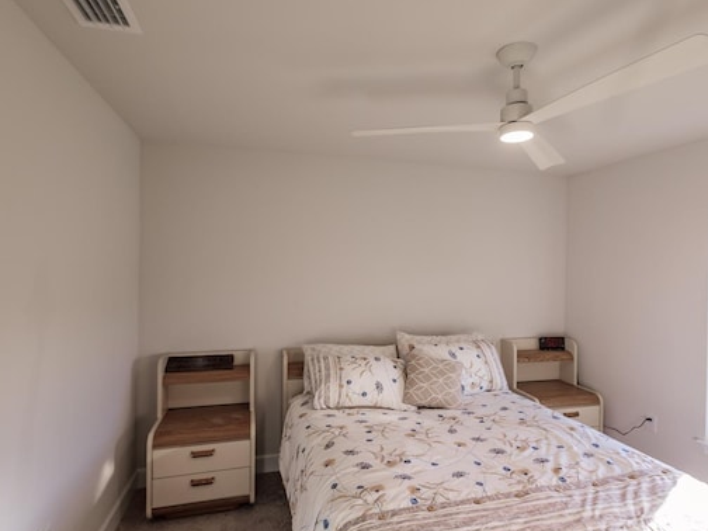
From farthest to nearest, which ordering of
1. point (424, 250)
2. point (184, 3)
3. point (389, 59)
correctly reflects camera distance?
1. point (424, 250)
2. point (389, 59)
3. point (184, 3)

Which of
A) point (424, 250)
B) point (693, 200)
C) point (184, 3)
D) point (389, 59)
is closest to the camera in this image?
point (184, 3)

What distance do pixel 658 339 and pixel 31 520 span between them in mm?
3520

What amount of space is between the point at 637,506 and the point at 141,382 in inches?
112

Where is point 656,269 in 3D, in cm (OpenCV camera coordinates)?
(211, 2, 274)

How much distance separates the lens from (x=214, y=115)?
2.33 metres

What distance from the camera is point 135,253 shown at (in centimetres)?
275

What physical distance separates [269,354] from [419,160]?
1881 mm

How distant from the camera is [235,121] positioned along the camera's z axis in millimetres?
2409

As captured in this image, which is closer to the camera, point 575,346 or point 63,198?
point 63,198

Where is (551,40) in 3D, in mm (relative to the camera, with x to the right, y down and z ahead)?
(729, -832, 1464)

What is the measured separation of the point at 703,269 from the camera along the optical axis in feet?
8.04

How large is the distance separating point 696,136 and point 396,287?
217 cm

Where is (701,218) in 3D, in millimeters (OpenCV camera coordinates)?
(2178, -295, 2454)

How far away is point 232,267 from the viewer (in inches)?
117

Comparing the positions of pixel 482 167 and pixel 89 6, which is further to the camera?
pixel 482 167

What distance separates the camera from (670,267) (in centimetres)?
264

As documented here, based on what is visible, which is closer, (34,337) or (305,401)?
(34,337)

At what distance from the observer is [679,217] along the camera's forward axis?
2.58 meters

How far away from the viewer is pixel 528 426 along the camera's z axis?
223cm

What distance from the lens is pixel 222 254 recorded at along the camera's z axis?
116 inches

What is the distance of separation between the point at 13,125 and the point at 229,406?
2.11 meters

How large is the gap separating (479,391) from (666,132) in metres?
2.02
